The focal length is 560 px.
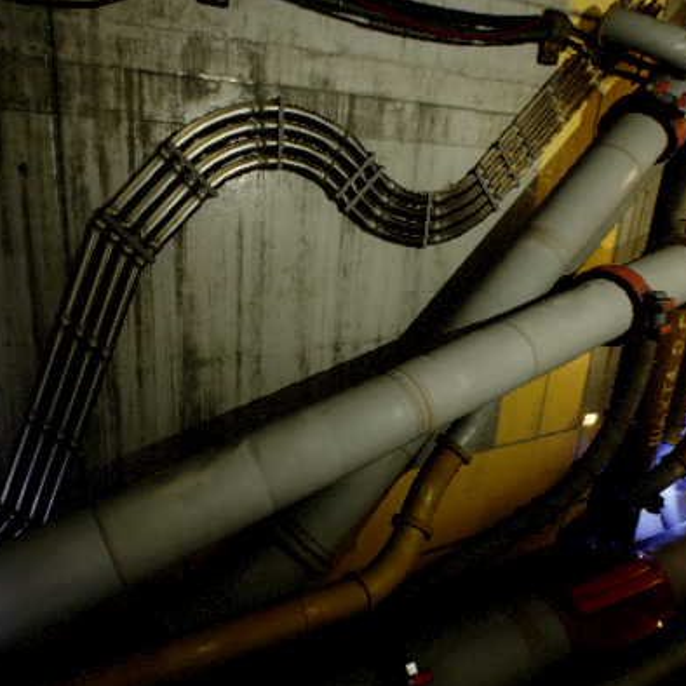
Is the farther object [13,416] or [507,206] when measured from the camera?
[507,206]

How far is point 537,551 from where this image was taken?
23.3 feet

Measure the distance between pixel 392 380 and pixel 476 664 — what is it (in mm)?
2897

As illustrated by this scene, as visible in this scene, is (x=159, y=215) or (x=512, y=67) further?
(x=512, y=67)

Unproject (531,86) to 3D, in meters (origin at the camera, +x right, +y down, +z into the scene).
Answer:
(1.56, -2.17, 5.08)

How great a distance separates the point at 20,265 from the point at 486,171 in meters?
3.76

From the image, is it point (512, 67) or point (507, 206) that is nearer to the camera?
point (512, 67)

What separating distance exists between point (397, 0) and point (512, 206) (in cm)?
208

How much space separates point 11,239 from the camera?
3.07m

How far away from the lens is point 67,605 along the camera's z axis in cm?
256

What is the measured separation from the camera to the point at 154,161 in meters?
3.37

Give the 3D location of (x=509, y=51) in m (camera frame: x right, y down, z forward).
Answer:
(1.31, -2.36, 4.85)

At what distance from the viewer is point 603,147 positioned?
4976 mm

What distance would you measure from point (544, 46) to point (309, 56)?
2223 mm

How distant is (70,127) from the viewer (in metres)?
3.12

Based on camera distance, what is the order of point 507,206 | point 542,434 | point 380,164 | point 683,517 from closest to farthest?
point 380,164
point 507,206
point 542,434
point 683,517

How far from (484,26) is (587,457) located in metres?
4.72

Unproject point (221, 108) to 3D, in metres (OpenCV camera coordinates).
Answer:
(-0.80, -1.51, 3.57)

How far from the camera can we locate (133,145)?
11.0ft

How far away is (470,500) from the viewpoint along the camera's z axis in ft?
20.2

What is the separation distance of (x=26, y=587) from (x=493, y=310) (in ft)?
12.0

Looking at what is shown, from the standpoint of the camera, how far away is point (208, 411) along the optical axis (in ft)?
13.4

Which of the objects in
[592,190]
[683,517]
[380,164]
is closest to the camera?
[380,164]
